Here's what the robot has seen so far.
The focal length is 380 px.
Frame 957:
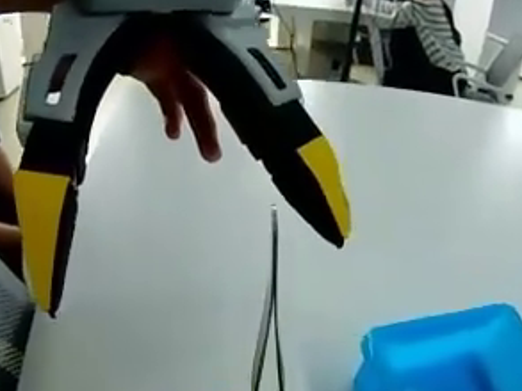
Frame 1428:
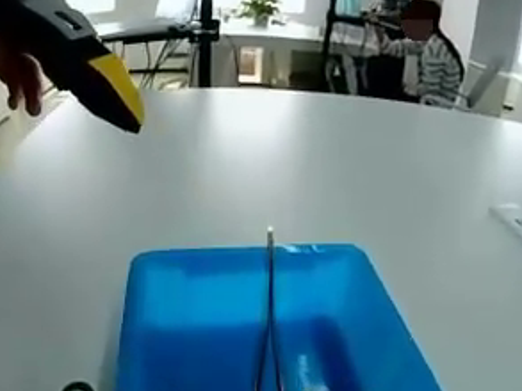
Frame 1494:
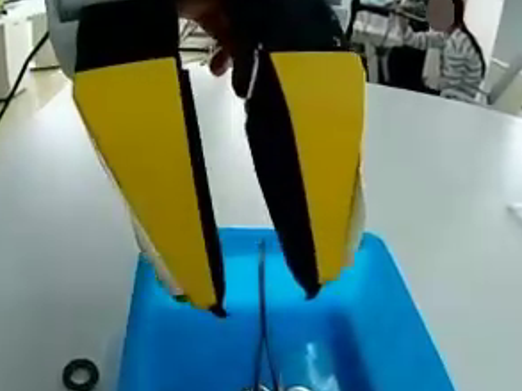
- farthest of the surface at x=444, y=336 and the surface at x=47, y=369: The surface at x=444, y=336
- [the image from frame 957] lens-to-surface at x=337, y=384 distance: 8.5 inches
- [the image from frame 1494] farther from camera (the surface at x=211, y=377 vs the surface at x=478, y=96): The surface at x=478, y=96
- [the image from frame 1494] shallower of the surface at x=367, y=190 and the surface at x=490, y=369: The surface at x=490, y=369
